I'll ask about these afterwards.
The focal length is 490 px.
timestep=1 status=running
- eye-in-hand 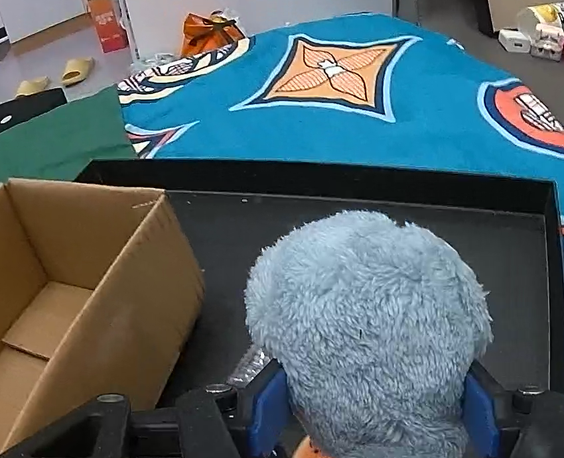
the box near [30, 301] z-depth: 0.36 m.
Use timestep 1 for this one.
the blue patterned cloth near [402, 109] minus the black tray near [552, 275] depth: 0.19 m.
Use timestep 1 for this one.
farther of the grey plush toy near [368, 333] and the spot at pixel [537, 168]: The spot at pixel [537, 168].
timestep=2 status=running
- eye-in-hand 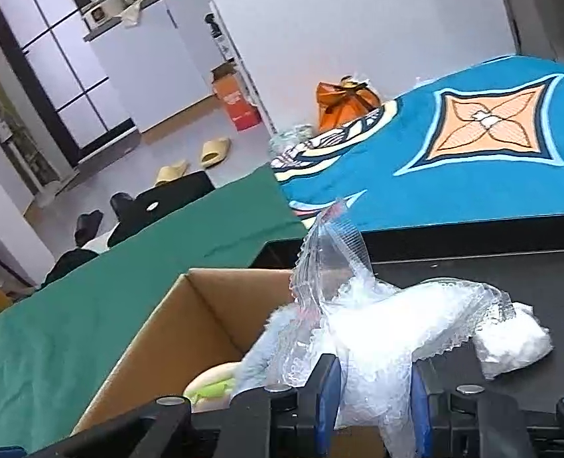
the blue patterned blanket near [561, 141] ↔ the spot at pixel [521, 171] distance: 0.06 m.
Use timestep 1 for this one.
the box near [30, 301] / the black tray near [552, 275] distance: 0.38 m.
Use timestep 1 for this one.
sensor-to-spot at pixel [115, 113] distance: 0.60 m.
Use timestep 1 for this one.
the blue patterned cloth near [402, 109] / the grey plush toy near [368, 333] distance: 0.41 m.
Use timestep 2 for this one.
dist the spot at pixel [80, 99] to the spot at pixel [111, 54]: 0.73 m.
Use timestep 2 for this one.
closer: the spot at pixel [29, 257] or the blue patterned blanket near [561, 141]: The blue patterned blanket near [561, 141].
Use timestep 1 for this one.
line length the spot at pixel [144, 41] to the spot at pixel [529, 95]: 1.44 m.
